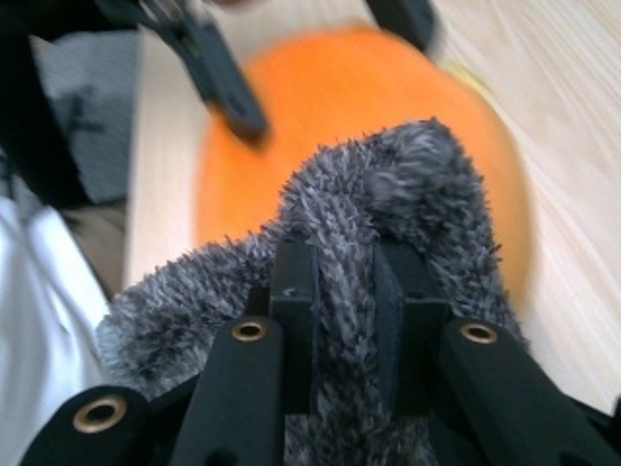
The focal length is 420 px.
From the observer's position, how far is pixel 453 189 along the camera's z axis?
0.090m

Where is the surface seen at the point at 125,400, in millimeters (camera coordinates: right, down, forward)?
(-26, 24, 58)

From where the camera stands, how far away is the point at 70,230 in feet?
1.087

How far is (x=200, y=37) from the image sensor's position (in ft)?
0.416

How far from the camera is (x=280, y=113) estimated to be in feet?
0.474

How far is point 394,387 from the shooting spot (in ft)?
0.252

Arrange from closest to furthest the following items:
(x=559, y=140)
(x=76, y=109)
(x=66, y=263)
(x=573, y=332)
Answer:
(x=573, y=332)
(x=559, y=140)
(x=66, y=263)
(x=76, y=109)

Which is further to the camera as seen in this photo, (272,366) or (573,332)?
(573,332)

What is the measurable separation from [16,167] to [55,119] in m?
0.077

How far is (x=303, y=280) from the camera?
0.258 ft

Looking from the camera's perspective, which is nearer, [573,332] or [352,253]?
[352,253]

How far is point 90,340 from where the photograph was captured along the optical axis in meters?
0.276

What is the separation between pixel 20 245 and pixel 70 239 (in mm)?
34

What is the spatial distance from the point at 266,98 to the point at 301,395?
10.7 centimetres

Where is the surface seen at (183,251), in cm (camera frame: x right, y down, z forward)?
(-6.8, 1.0, 22.2)

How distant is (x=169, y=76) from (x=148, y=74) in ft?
0.058

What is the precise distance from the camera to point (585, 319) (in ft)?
0.610

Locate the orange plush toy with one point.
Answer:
[352,96]
